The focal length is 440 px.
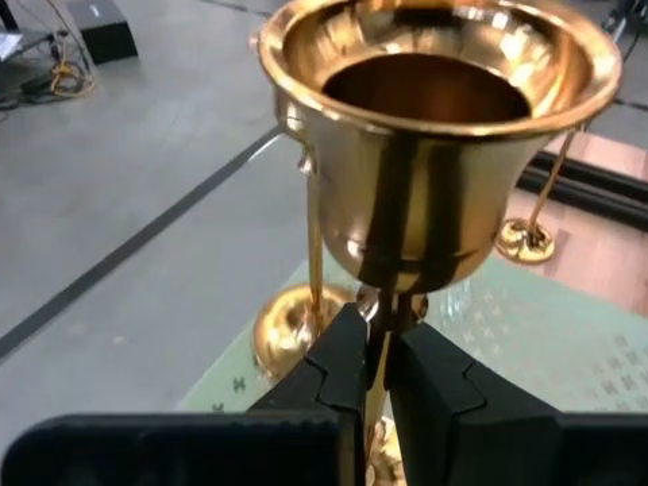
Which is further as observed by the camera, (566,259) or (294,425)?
(566,259)

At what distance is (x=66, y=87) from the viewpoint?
2474 mm

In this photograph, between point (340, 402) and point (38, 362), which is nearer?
point (340, 402)

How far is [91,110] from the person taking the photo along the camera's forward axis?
2297mm

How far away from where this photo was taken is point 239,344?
0.242 m

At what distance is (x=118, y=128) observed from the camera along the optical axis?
85.19 inches

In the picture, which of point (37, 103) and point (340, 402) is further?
point (37, 103)

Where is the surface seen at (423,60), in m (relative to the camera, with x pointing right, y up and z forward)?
(0.020, 0.036, 0.086)

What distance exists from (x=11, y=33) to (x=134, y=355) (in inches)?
93.39

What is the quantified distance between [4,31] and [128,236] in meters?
1.909

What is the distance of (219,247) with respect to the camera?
5.284 ft

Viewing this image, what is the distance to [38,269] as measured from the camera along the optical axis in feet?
5.124

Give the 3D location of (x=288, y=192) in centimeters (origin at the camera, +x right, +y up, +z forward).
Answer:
(-14.5, 20.8, 180.6)

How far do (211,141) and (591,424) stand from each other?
7.114 feet

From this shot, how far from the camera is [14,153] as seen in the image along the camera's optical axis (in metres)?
2.046

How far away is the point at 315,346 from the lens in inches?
3.19

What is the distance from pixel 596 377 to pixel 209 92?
2.462 m

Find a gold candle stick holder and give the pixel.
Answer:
(432, 135)
